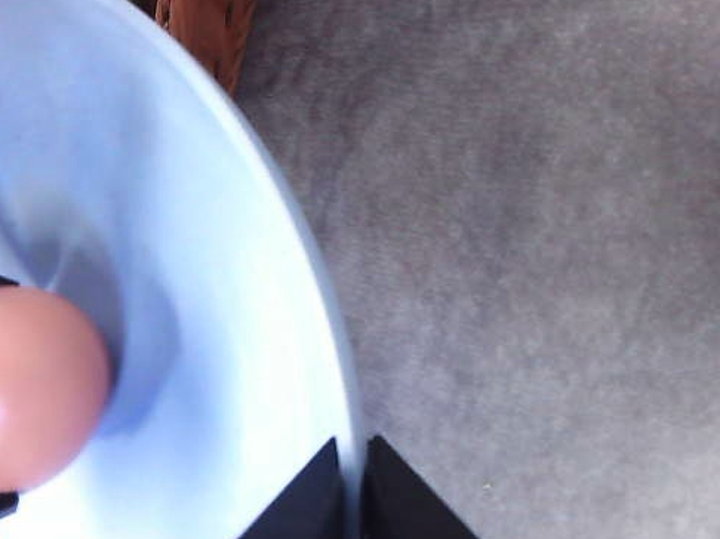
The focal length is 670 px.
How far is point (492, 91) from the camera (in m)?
0.228
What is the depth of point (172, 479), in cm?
16.8
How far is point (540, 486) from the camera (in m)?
0.216
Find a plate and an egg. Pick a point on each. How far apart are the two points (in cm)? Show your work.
Plate: at (55, 148), depth ≈ 16.7 cm
Egg: at (3, 390), depth ≈ 15.4 cm
Offset in the image plane ≈ 5.8 cm
Depth offset = 16.7 − 15.4 = 1.3 cm
Straight-line distance = √(offset in the image plane² + depth offset²) = √(5.8² + 1.3²) = 5.9 cm
